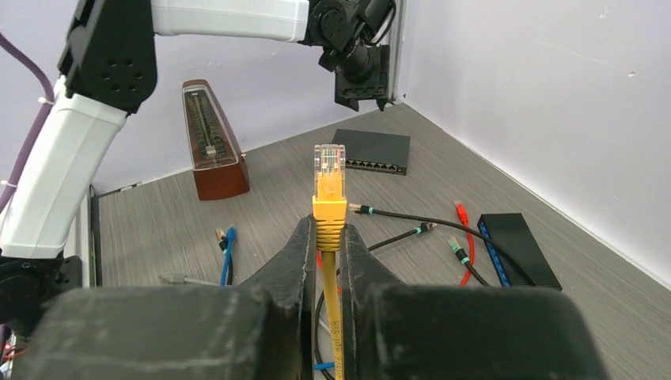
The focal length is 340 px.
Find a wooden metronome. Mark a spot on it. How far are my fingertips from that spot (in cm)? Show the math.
Where the fingertips would meet: pixel (330, 230), depth ≈ 14.9 cm
Wooden metronome: pixel (217, 157), depth ≈ 59.2 cm
Ahead = object depth − fingertip depth = 59.2 − 14.9 = 44.3 cm
Right of the fingertips ≈ -20.4 cm
Down from the fingertips ≈ -7.4 cm
Straight-line distance = √(ahead² + right² + down²) = √(44.3² + (-20.4)² + (-7.4)²) = 49.3 cm
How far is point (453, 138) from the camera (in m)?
0.755
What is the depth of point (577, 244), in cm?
53.4
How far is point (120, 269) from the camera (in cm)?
51.9
